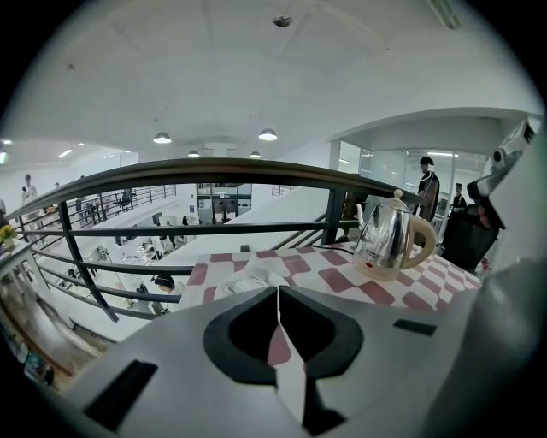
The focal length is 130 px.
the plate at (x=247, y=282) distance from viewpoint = 0.25 m.
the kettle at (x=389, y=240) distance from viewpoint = 0.26 m.
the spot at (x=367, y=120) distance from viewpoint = 1.60 m.
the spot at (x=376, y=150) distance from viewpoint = 3.03 m.
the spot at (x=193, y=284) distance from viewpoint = 0.24 m.
